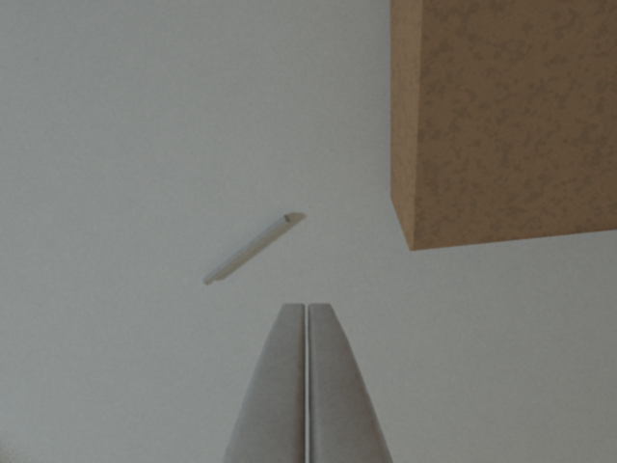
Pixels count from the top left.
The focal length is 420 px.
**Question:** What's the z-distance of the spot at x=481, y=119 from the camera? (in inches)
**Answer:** 4.1 inches.

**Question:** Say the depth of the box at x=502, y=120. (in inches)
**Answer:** 4.1 inches.

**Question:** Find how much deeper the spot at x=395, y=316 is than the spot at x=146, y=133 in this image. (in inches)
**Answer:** 2.1 inches.

